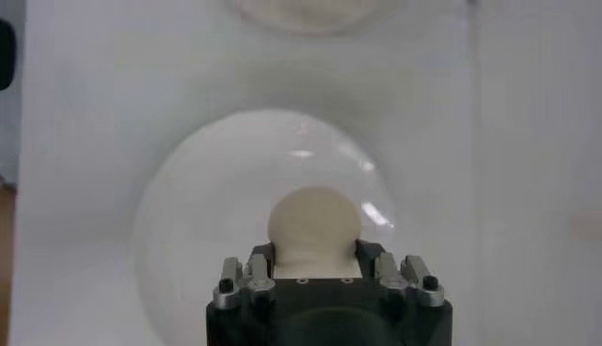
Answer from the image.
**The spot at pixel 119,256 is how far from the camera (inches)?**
12.9in

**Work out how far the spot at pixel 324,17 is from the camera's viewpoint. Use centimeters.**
41.1cm

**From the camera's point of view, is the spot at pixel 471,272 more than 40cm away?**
yes

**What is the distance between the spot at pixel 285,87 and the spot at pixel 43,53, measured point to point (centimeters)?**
25.7cm

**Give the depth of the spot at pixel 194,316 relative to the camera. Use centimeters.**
34.1cm

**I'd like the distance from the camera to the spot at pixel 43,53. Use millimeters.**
316mm

